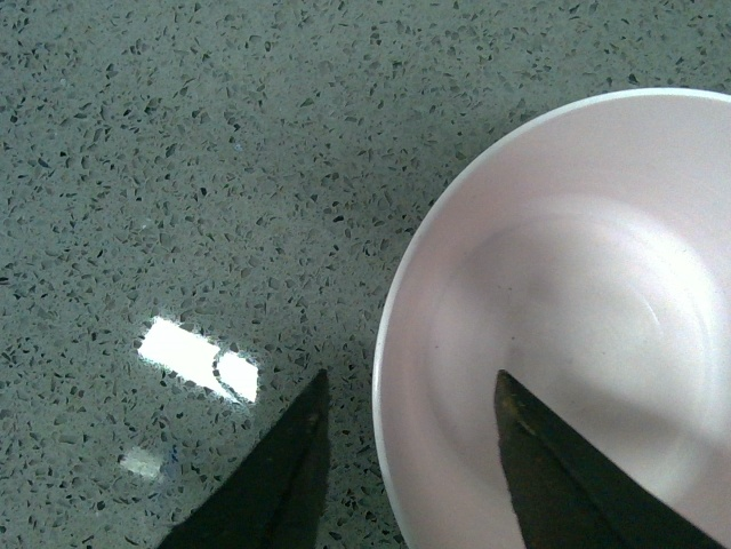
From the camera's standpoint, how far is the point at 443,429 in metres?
0.122

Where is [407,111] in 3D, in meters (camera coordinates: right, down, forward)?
(0.012, -0.049, 0.131)

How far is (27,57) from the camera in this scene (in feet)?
0.421

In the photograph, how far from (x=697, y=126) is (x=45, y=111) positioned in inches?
6.36

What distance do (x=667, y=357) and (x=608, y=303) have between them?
0.073ft

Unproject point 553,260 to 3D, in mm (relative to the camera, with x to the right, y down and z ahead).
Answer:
(53, -6, 129)

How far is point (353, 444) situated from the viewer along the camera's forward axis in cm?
12.4

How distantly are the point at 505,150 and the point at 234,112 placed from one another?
0.267 feet

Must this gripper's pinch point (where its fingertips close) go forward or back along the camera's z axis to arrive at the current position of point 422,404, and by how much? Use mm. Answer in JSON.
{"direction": "forward", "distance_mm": 18}

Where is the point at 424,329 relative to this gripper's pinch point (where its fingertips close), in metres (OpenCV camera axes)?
(0.008, -0.009, 0.021)

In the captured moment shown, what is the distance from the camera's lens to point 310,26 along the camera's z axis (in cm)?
13.2

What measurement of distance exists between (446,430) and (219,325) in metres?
0.068

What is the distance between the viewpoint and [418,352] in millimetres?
120

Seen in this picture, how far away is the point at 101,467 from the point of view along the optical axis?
0.398 ft

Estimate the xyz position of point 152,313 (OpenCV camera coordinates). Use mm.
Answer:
(-59, 9, 124)

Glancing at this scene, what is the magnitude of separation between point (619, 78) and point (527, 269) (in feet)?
0.212

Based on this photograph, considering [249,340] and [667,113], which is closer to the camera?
[667,113]

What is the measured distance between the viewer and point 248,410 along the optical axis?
0.124 meters

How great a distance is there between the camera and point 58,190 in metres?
0.126

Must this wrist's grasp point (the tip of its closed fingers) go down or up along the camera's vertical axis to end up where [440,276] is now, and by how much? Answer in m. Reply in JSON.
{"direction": "up", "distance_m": 0.024}

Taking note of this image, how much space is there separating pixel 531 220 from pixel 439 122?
1.51 inches

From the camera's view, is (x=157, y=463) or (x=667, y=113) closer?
(x=667, y=113)

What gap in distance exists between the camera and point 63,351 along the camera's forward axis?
12.3 cm

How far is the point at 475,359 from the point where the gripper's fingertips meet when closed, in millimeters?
34
